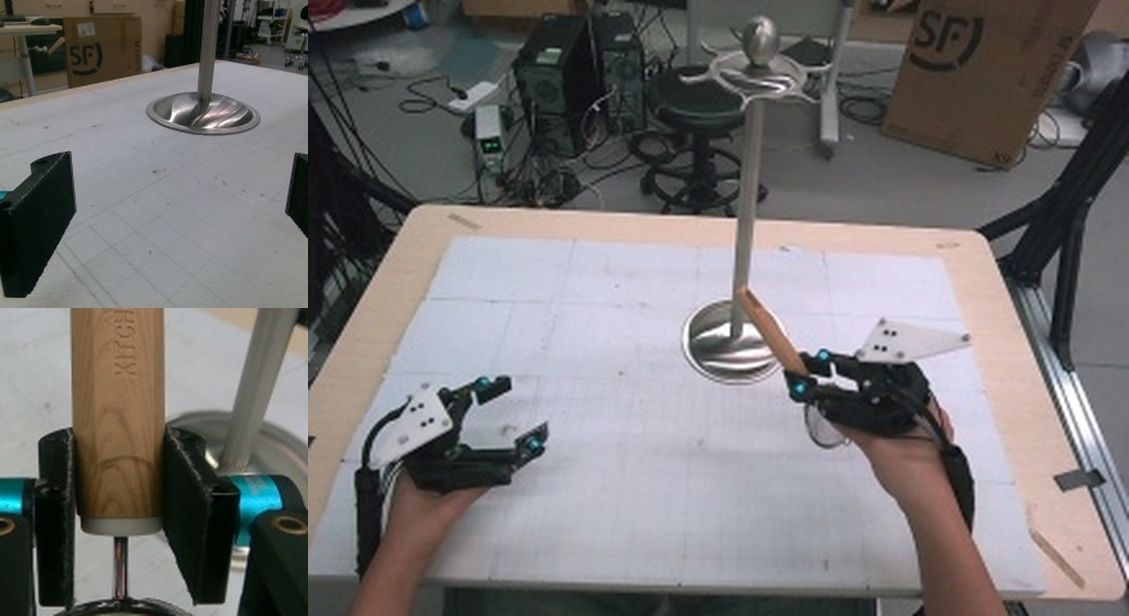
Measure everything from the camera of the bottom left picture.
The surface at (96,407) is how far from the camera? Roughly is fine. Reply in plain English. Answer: Estimated at 9 centimetres.
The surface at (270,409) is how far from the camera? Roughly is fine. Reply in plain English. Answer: Estimated at 36 centimetres.
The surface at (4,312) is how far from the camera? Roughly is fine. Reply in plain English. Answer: Estimated at 47 centimetres.
